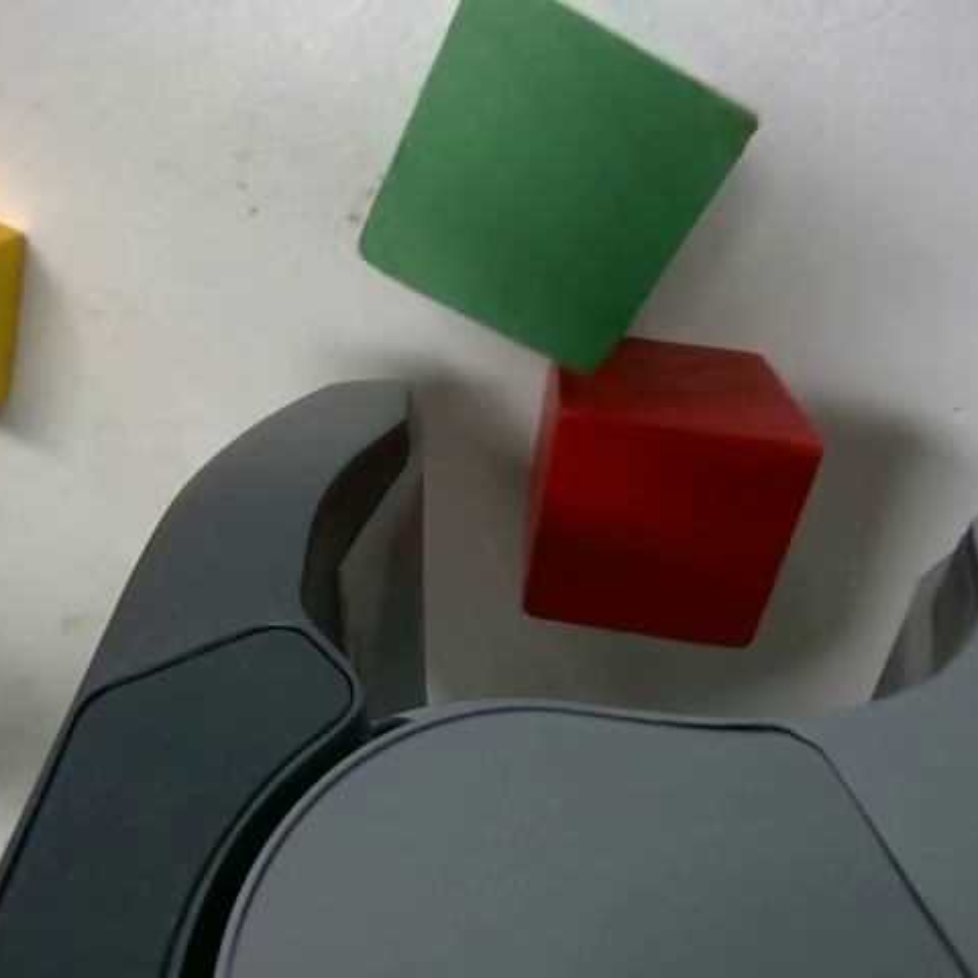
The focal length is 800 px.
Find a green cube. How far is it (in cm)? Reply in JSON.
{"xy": [559, 164], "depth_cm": 10.1}
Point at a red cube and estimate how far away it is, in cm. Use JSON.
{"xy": [677, 457], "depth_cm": 11.0}
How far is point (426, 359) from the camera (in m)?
0.16
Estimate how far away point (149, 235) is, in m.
0.16
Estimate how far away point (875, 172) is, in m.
0.13
